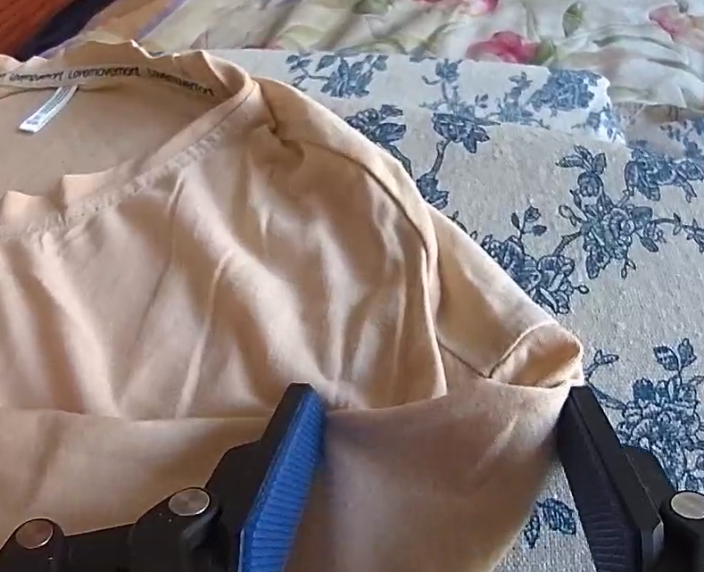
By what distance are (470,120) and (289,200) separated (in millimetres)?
72

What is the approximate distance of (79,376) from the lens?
13.7 cm

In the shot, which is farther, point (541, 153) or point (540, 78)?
point (540, 78)

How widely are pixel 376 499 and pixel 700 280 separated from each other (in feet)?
0.357

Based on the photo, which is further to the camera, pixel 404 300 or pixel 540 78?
pixel 540 78

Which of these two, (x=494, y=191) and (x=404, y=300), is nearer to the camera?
(x=404, y=300)

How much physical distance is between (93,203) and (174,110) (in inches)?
1.99

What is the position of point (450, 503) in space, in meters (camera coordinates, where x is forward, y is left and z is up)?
(0.103, -0.018, -0.044)

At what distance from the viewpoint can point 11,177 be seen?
0.683 feet

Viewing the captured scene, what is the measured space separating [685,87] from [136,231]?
0.713 m

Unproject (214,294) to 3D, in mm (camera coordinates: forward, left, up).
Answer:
(148, 38, -2)

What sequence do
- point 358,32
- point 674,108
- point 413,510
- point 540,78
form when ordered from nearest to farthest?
point 413,510 → point 540,78 → point 674,108 → point 358,32

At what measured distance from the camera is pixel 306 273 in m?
0.147

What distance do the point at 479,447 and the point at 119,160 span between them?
0.170 metres

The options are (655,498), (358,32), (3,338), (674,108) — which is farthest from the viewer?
(358,32)

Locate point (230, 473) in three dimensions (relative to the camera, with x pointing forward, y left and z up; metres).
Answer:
(0.090, 0.022, -0.032)

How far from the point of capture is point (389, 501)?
0.106 m

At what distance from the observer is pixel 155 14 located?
0.782m

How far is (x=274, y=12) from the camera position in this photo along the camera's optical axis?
80.7 cm

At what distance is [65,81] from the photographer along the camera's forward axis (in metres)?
0.241

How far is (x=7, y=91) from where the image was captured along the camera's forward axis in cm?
25.5

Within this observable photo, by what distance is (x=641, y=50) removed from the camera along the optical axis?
661mm

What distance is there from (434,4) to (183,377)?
78.6 cm
